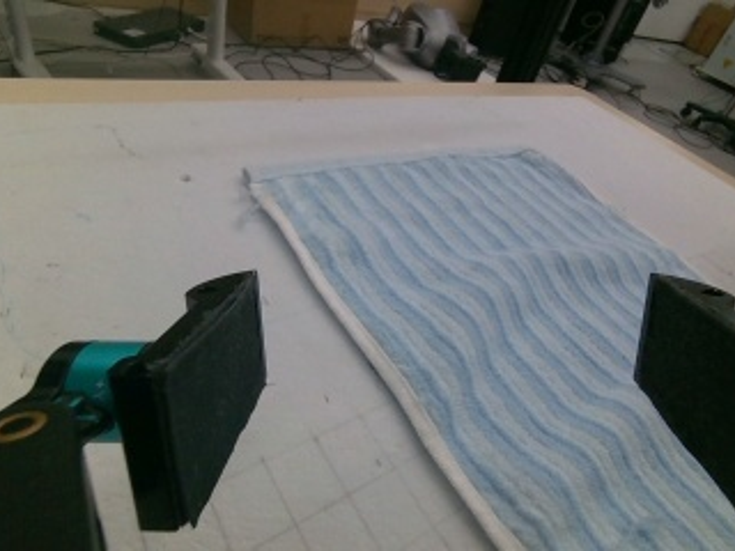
<question>Could you estimate how far the surface at (x=423, y=382) is from the camera? Report lengths in m. No need to be exact.</question>
<answer>0.21 m.</answer>
<question>Could you estimate how far the surface at (x=274, y=262) is from the camera? Report lengths in m. No need to be exact.</question>
<answer>0.24 m.</answer>
<question>Could you estimate how far the surface at (x=616, y=494) is from the camera? Report lengths in m. No need to be exact.</question>
<answer>0.18 m.</answer>
<question>Could you estimate how far the surface at (x=435, y=214) is from the camera? Report lengths in m. No need to be exact.</question>
<answer>0.31 m.</answer>
<question>Could you estimate how far the surface at (x=269, y=265) is from the camera? Report lengths in m. No need to be exact.</question>
<answer>0.24 m.</answer>
<question>Could you estimate how far the surface at (x=593, y=86) is from the camera? Report lengths in m. No need to be exact.</question>
<answer>3.03 m.</answer>
<question>Say the depth of the surface at (x=210, y=212). Report lengths in m. No need to be exact.</question>
<answer>0.26 m.</answer>
<question>How much is the distance from the surface at (x=210, y=212) to the surface at (x=423, y=382)? Report lengths in m. No need to be exact.</question>
<answer>0.14 m.</answer>
